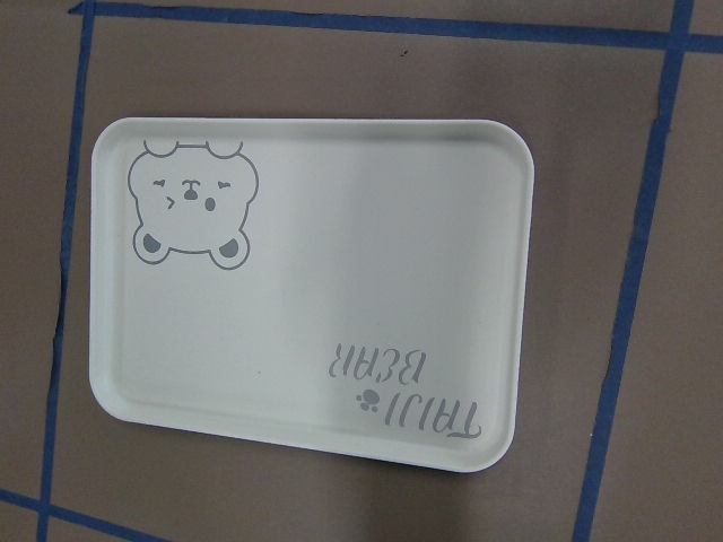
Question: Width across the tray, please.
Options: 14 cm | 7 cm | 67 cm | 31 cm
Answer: 31 cm

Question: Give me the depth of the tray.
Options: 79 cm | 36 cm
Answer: 36 cm

